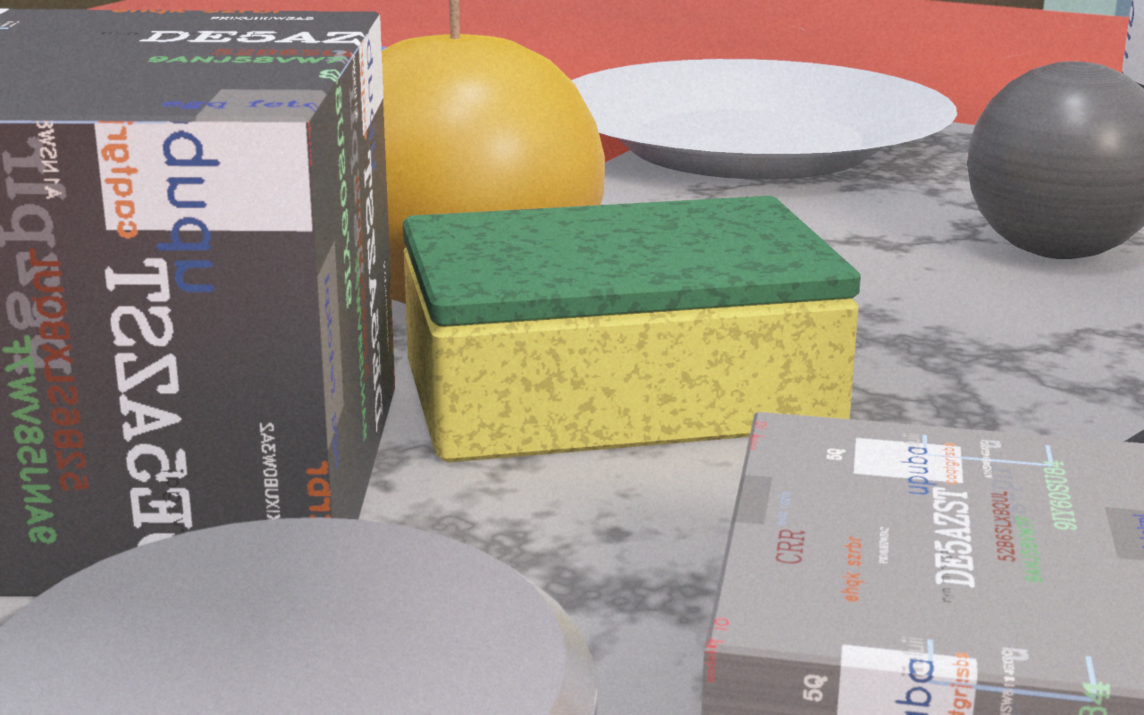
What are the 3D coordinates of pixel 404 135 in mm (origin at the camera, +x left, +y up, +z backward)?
(40, 54, -383)

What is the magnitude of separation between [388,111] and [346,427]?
0.11 m

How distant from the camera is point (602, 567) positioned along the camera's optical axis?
30.0 cm

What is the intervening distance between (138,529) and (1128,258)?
0.31 metres

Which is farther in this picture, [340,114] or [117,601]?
[340,114]

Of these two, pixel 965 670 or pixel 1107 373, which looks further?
pixel 1107 373

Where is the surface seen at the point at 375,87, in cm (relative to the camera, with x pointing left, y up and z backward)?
(4.2, 5.7, -33.6)

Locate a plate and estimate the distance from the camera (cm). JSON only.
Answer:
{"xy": [759, 115], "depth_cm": 61.1}

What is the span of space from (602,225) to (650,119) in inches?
9.44

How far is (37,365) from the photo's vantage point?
0.27 meters

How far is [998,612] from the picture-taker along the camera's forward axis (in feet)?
0.75

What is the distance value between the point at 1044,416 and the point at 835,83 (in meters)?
0.28

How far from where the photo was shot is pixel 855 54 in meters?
0.74

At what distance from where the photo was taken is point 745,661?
0.22 metres

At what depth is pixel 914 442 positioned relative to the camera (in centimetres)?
28.2

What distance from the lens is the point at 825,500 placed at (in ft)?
0.86

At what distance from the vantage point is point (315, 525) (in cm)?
24.2
